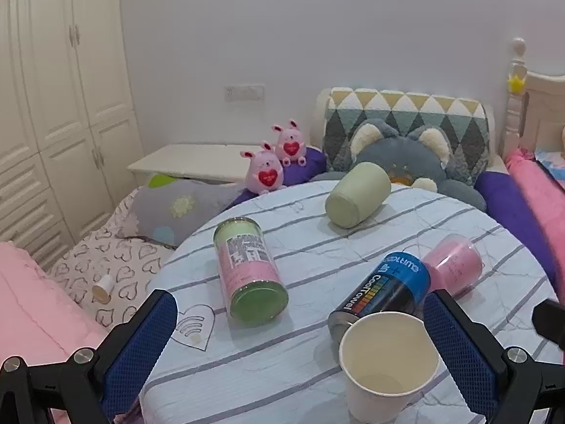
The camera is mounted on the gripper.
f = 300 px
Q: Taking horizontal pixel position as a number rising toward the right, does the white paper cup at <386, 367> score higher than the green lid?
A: yes
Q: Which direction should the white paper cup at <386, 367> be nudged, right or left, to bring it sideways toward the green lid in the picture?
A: left
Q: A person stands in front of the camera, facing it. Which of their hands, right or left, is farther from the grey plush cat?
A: right
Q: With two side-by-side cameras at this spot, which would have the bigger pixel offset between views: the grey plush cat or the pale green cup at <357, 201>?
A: the pale green cup
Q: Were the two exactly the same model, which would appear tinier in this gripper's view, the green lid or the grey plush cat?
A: the grey plush cat
